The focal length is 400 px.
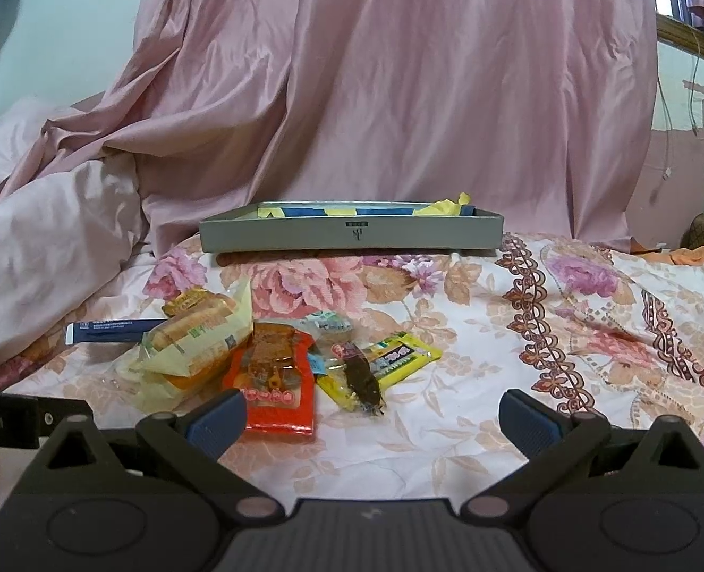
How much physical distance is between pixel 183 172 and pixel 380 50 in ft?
1.339

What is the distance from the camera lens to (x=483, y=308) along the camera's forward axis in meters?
0.404

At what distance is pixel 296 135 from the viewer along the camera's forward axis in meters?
0.649

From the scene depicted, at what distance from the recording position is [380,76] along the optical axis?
63.8 cm

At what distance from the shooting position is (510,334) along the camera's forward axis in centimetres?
37.2

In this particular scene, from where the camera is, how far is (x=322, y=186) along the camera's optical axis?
683 millimetres

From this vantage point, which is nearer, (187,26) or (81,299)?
(81,299)

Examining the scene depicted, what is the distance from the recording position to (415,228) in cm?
40.4

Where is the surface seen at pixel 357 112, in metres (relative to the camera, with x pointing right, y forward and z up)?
(0.007, 0.659, 0.311)

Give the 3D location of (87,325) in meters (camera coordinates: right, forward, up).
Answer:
(-0.270, 0.335, -0.038)

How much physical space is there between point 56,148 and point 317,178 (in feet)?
1.552

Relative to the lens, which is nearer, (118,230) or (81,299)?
(81,299)

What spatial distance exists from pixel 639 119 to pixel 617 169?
11.5cm

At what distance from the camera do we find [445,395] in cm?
30.2

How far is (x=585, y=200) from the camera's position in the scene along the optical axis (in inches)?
25.37

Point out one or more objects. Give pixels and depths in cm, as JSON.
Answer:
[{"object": "floral bedspread", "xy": [609, 354], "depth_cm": 31.8}, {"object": "grey tray", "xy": [352, 237], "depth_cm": 40.9}]

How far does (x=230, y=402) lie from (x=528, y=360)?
0.305 m

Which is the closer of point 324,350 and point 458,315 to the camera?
point 324,350
